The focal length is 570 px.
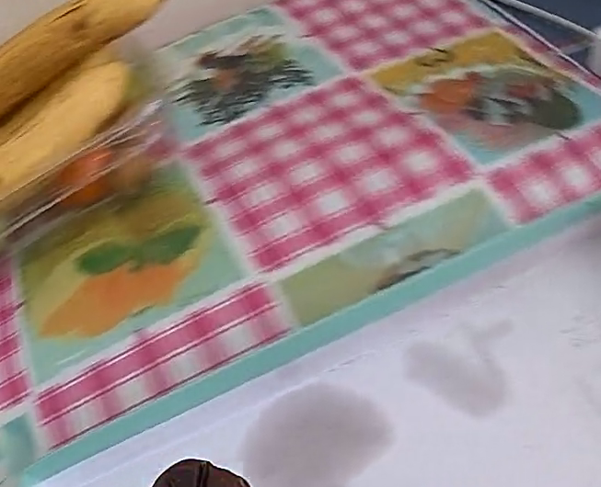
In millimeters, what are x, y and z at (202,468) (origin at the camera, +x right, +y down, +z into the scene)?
(-21, 49, 115)

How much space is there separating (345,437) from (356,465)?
1.2 centimetres

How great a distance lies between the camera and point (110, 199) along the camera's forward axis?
31.8cm

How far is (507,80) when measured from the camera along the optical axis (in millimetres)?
335

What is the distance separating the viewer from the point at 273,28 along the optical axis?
0.407m

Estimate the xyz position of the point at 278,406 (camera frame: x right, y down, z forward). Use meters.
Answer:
(-0.008, 0.066, 0.223)

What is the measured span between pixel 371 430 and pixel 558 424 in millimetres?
78

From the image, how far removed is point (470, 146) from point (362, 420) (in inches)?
6.29

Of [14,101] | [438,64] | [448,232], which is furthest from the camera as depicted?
[438,64]

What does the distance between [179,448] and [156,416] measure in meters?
0.021

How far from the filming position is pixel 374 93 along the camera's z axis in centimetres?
34.4

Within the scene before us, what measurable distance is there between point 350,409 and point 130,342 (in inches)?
4.17

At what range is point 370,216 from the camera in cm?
27.3

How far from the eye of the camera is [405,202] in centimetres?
27.5

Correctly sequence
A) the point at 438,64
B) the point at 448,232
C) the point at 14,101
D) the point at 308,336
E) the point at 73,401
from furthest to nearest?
the point at 438,64 → the point at 14,101 → the point at 448,232 → the point at 73,401 → the point at 308,336

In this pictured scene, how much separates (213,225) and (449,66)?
19.3 cm

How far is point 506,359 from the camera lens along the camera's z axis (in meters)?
0.222

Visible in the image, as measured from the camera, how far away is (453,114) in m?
0.314

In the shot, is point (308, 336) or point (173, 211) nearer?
point (308, 336)

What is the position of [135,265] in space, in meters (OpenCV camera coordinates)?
(-0.083, 0.010, 0.281)

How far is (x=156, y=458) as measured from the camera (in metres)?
0.215

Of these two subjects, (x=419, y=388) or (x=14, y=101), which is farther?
(x=14, y=101)

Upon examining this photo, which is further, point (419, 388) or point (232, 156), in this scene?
point (232, 156)
